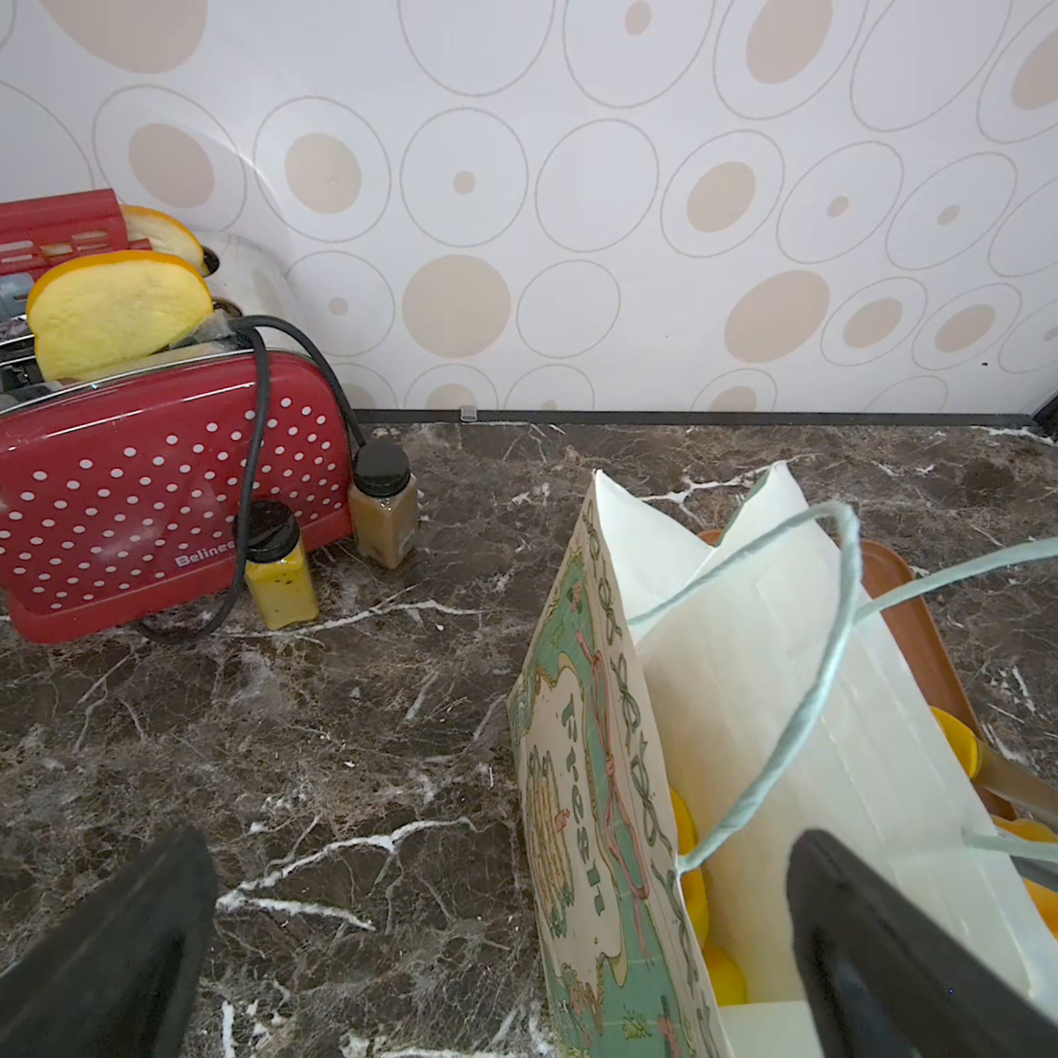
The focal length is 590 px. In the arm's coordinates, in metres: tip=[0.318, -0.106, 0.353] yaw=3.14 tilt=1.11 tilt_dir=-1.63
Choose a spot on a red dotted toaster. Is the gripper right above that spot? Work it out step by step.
Red dotted toaster: pixel (79, 482)
Going straight down, the gripper lands at: (433, 963)
Offset right in the picture ≈ -0.227 m
Offset up in the picture ≈ 0.217 m
Picture right, in the arm's axes = (cos(yaw), sin(yaw)) = (cos(3.14), sin(3.14)) = (-1.000, 0.002)
Picture up, in the arm's axes = (-sin(yaw), cos(yaw)) = (-0.002, -1.000)
Move = offset right * picture right + offset up * picture up = -0.227 * (-1.000, 0.002) + 0.217 * (-0.002, -1.000) = (0.227, -0.217) m
Target = tip + move = (0.318, -0.106) + (0.227, -0.217) = (0.545, -0.323) m
Distance to move = sqrt(0.227^2 + (-0.217)^2) = 0.314 m
Lined up (within 0.02 m)? 0.314 >= 0.02, so no
